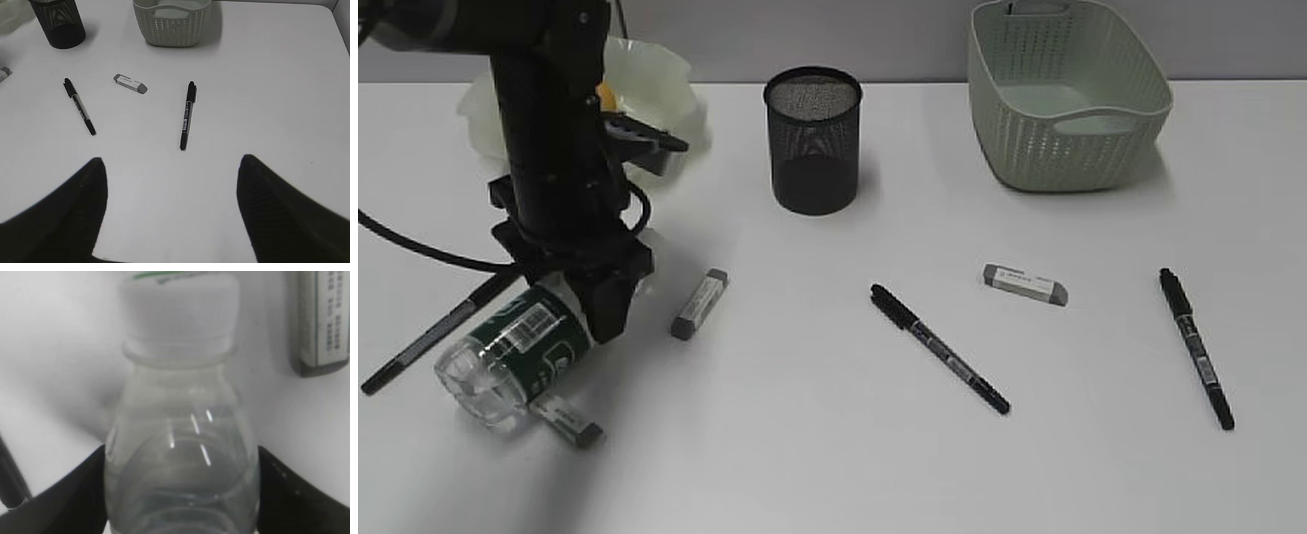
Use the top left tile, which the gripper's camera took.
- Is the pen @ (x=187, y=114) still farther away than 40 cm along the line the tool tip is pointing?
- no
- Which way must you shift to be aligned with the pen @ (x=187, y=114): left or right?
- The answer is right.
